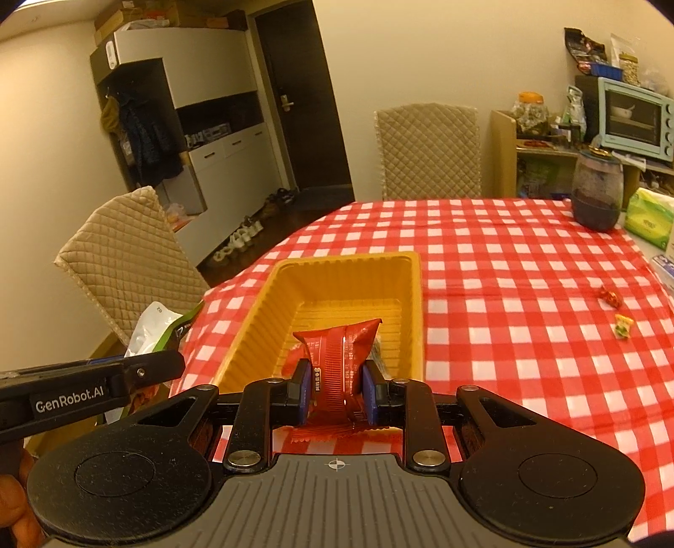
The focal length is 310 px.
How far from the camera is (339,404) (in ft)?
0.408

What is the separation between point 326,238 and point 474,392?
23.36 inches

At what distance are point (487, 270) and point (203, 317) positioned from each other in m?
0.502

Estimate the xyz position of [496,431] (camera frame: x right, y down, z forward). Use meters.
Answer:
(0.038, 0.033, 0.062)

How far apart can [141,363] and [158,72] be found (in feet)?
8.058

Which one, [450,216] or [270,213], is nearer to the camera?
[450,216]

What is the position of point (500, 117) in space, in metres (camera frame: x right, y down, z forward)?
(0.653, -0.693, 0.991)

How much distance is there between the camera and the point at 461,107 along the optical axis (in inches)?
40.48

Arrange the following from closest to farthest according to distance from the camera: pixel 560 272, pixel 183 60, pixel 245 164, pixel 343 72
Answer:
1. pixel 560 272
2. pixel 343 72
3. pixel 183 60
4. pixel 245 164

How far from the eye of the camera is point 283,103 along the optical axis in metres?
2.854

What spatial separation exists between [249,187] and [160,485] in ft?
9.776

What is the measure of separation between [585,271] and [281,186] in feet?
10.618

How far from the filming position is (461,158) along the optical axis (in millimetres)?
1136

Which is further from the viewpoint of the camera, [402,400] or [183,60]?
[183,60]

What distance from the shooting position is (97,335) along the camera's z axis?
1.705 m

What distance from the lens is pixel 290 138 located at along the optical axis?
10.153 feet

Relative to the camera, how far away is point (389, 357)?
37.2cm

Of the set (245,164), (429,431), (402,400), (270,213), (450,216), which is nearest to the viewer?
(429,431)

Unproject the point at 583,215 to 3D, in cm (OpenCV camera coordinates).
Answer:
(52.4, -16.1, 50.2)

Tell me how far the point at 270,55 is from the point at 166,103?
4.843ft

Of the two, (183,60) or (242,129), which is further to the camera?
(242,129)

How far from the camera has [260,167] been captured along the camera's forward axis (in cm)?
287.6

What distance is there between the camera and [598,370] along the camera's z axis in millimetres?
271
